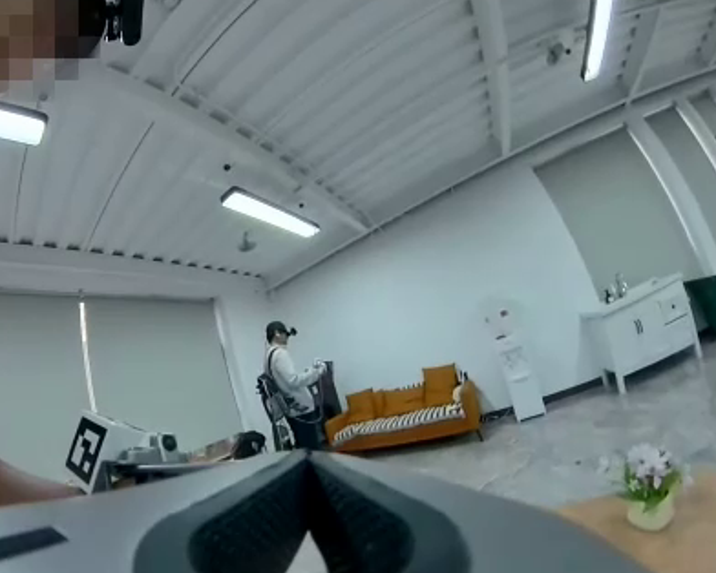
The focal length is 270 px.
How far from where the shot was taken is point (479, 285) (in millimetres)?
3140

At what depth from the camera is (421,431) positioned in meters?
2.573

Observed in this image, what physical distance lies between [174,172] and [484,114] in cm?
289.8

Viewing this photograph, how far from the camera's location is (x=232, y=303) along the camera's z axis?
362.4 centimetres

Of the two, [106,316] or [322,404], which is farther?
[322,404]

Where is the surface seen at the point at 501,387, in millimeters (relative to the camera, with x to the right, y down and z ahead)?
(1665, 1106, 2889)

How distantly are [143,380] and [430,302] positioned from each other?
3418 mm

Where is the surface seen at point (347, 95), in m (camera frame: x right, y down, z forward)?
(-0.034, -1.429, 1.879)

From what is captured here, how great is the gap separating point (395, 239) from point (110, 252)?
336.6cm

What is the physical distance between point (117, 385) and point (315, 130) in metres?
3.035

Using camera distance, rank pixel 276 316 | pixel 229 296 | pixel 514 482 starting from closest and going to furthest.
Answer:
pixel 514 482 < pixel 229 296 < pixel 276 316

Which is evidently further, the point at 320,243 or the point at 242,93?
the point at 320,243

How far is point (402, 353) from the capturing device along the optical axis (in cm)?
343.3

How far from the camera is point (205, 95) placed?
4.632 ft

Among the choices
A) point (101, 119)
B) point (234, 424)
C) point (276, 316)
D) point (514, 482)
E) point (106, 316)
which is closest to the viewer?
point (101, 119)

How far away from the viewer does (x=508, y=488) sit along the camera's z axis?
142.9 cm

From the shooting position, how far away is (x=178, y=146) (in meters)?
1.630

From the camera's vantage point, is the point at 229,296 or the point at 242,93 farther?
the point at 229,296

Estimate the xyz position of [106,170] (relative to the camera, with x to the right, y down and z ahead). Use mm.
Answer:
(-1759, -914, 1440)

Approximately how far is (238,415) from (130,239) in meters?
2.489

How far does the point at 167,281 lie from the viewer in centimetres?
280.7

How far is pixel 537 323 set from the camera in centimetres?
280.6

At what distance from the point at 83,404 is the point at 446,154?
4538 millimetres
